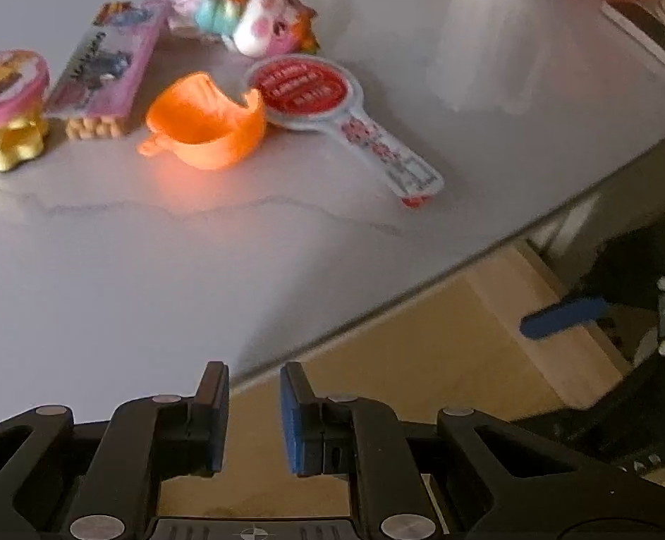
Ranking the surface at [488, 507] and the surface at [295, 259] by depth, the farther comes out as the surface at [295, 259].
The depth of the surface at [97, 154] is 204 millimeters.
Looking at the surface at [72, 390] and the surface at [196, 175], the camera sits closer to the surface at [72, 390].
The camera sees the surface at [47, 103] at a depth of 194 millimeters.
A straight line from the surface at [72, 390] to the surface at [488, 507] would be 128 millimeters long.
